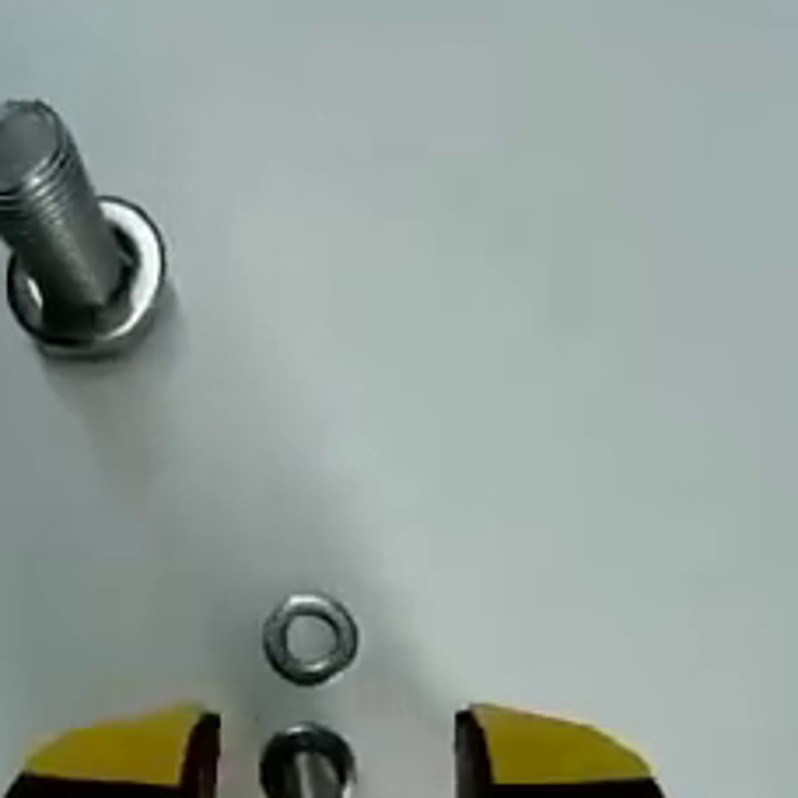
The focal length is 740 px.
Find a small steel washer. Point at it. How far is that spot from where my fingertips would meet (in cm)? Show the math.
Where the fingertips would meet: pixel (364, 691), depth ≈ 12.8 cm
Small steel washer: pixel (309, 670), depth ≈ 15.0 cm
Ahead = object depth - fingertip depth = 15.0 - 12.8 = 2.2 cm
Right of the fingertips ≈ -1.0 cm
Down from the fingertips ≈ 0.4 cm
Total distance = sqrt(ahead^2 + right^2 + down^2) = sqrt(2.2^2 + (-1.0)^2 + 0.4^2) = 2.4 cm
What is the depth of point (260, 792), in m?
0.14
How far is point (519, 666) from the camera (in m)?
0.15
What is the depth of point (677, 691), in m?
0.15
